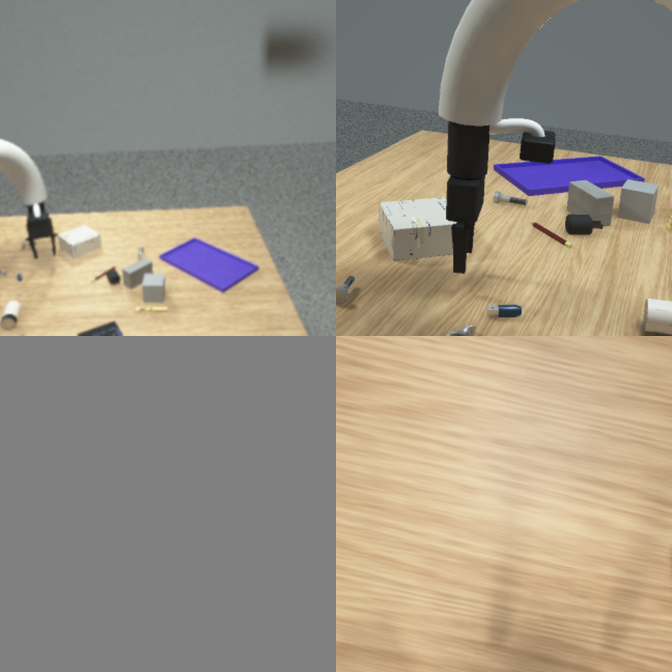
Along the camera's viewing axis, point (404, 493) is 0.160 meters out.
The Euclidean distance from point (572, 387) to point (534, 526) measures 0.063 meters.
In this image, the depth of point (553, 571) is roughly 0.152 meters.
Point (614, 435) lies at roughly 0.155 meters from the camera.
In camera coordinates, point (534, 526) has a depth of 0.154 meters.
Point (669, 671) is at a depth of 0.143 meters.
